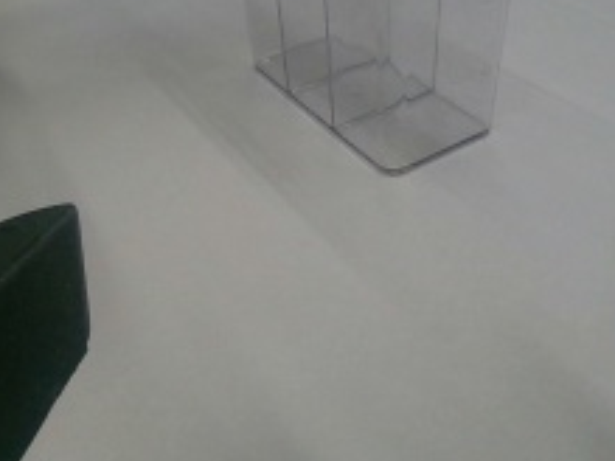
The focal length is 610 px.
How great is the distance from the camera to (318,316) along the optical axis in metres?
0.20

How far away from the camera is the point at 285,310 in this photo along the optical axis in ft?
0.67

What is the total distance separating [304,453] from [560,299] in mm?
98

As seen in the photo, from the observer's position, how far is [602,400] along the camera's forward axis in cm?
17.6

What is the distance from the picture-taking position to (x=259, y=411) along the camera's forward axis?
0.18 m

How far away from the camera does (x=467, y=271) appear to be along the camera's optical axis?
0.703ft

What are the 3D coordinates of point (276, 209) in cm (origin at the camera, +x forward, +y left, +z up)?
(24.4, 1.3, 0.9)

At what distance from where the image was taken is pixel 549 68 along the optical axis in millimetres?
312

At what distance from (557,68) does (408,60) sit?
0.13m

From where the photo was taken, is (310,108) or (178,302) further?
(310,108)

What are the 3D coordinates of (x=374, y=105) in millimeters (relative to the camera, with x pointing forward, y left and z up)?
(236, -26, 49)

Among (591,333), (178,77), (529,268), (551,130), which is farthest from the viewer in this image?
(178,77)

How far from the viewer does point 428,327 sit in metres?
0.20

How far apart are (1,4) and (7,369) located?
44.0cm

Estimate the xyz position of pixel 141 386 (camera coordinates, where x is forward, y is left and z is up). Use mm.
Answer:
(186, 50, -47)

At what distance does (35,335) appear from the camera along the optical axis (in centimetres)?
7.0

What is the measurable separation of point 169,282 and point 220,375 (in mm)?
45

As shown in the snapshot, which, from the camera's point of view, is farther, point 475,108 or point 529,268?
point 475,108

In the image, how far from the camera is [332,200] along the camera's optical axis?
246 mm

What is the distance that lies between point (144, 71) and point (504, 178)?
0.20 m

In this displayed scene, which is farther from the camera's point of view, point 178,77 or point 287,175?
point 178,77

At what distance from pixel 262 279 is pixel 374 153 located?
78 mm

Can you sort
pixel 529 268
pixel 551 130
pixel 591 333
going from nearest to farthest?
pixel 591 333
pixel 529 268
pixel 551 130
